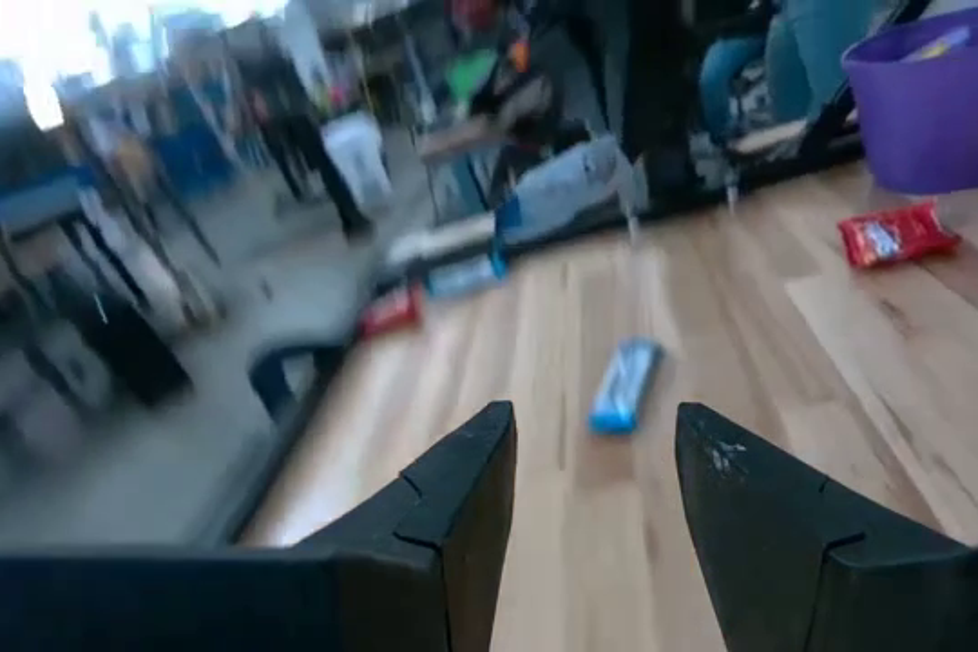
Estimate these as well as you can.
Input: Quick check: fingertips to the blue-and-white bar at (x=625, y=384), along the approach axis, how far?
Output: 26.8 centimeters.
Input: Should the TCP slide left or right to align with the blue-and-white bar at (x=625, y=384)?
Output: Right.
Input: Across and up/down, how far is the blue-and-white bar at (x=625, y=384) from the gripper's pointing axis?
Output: Right: 4.1 centimeters, down: 11.6 centimeters.
